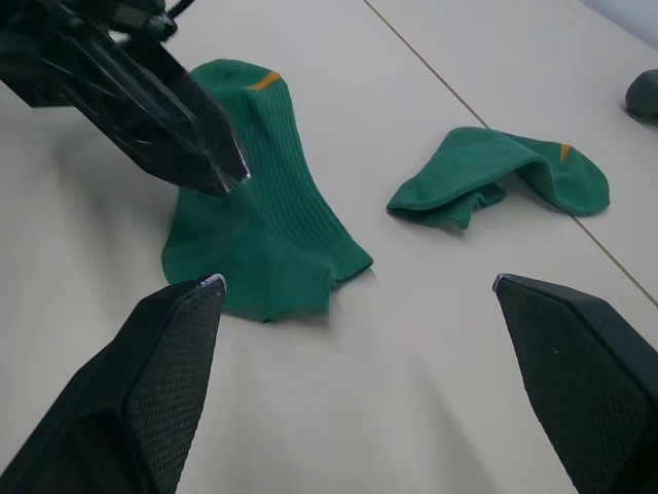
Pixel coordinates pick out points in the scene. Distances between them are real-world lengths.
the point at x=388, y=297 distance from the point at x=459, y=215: 7.3 cm
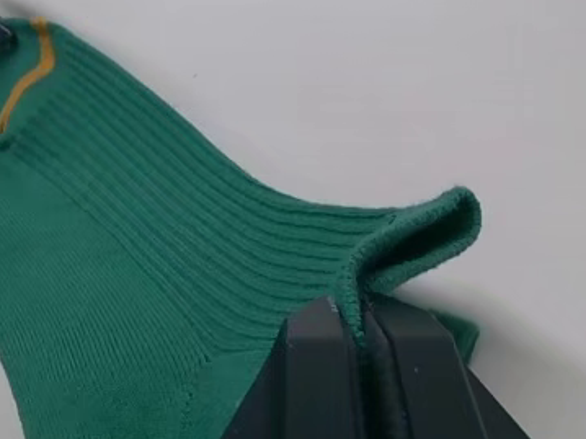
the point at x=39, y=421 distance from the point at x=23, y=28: 15.4 cm
